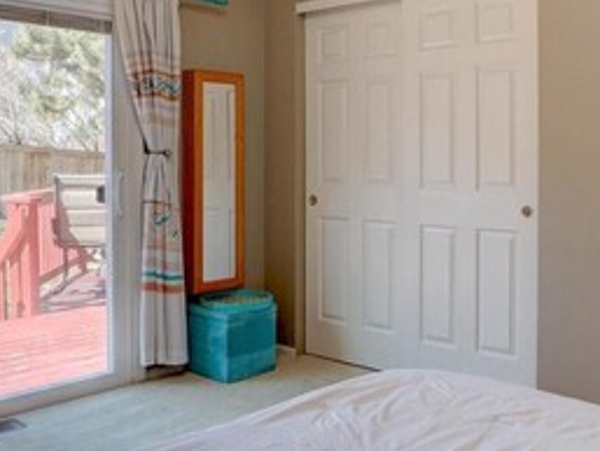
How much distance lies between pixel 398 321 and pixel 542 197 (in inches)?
44.2

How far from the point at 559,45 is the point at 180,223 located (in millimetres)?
2154

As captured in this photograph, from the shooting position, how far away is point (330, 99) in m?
4.27

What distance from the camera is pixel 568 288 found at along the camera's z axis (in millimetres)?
3367

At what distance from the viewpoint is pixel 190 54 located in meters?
4.10

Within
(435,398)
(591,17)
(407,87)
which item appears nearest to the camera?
(435,398)

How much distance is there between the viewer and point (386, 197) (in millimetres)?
4070

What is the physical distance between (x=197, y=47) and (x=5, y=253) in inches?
61.6

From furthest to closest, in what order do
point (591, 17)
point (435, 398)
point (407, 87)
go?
point (407, 87), point (591, 17), point (435, 398)

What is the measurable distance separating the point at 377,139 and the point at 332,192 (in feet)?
1.49

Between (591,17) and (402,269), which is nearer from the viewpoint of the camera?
(591,17)

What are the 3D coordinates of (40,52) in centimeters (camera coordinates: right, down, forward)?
(-128, -86, 350)

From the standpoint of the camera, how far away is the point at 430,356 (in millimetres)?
3954

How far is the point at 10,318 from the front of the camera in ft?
11.5

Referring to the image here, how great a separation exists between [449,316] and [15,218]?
224cm

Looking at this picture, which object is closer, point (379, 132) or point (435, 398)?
point (435, 398)

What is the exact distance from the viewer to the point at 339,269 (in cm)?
433

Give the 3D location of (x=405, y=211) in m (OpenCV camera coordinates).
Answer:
(0.58, -0.09, 3.99)

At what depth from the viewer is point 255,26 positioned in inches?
175

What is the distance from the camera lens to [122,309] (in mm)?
3893

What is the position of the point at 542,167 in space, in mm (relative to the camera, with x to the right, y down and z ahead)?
(1145, -284, 3391)

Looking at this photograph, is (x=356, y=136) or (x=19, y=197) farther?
(x=356, y=136)

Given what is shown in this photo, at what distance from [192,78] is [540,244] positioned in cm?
204
